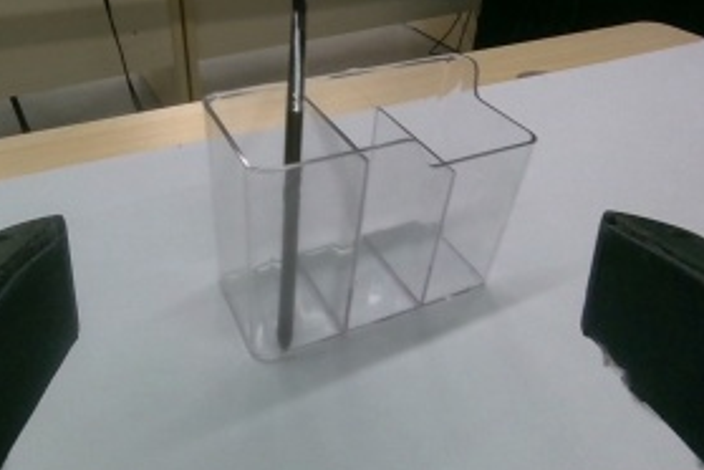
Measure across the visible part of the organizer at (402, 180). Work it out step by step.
Real size ≈ 11.3 cm
Opposite edges: (353, 70), (395, 314)
Apparent size = √((395 - 353)² + (314 - 70)²) = 248 px
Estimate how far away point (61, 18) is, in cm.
131.0
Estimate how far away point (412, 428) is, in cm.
21.6
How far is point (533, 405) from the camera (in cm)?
22.4
